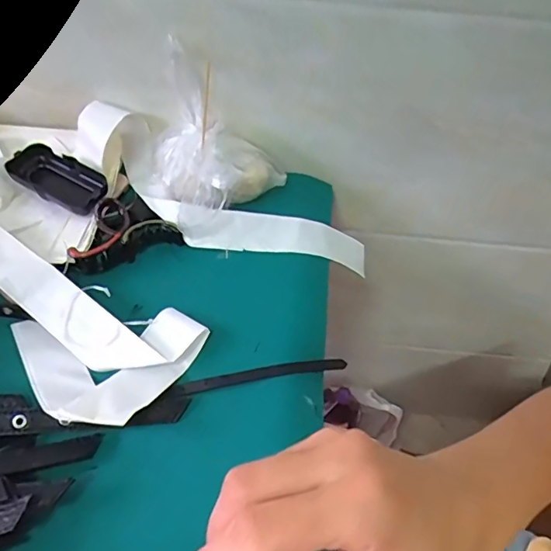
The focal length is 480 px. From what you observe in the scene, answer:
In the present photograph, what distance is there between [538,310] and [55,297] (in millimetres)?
762

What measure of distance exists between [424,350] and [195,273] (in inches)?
23.76

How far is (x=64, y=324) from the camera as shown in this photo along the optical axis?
1.414 feet

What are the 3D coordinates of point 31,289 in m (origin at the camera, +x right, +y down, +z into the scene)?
(-0.224, 0.012, 0.443)

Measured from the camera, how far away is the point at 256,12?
0.471 m

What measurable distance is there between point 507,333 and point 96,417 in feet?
2.534

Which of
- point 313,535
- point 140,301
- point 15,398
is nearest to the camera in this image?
point 313,535

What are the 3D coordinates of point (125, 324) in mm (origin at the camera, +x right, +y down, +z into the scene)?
(-132, 43, 425)

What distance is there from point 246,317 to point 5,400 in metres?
0.222

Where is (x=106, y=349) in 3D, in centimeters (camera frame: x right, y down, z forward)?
(-14.6, 6.4, 42.0)

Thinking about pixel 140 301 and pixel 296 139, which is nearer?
pixel 140 301

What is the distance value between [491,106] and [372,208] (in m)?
0.185

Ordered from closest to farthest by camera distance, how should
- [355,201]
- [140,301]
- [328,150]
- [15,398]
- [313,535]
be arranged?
[313,535], [15,398], [140,301], [328,150], [355,201]

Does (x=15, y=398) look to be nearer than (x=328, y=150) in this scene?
Yes

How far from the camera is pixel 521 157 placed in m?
0.575

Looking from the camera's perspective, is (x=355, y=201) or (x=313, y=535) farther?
(x=355, y=201)

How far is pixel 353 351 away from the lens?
3.185ft

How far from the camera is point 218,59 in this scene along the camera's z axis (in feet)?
1.655

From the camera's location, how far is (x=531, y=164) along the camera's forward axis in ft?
1.937

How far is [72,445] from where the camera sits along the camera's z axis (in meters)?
0.374

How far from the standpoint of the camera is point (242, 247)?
1.710ft

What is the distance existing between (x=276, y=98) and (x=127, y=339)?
31.3cm

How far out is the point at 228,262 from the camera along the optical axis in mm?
514
